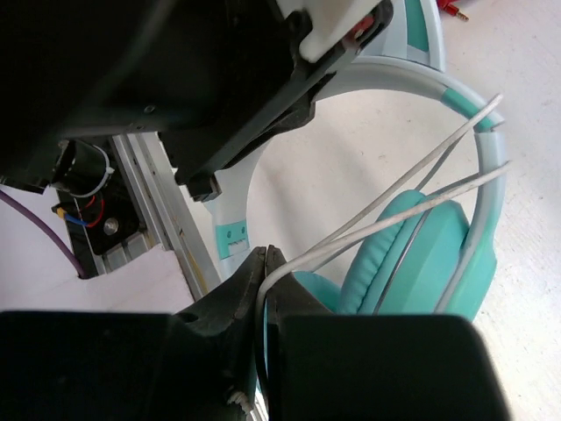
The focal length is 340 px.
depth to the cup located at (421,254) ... 14 cm
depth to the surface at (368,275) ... 15 cm
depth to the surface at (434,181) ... 32 cm
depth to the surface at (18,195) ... 46 cm
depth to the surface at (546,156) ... 30 cm
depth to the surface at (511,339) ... 28 cm
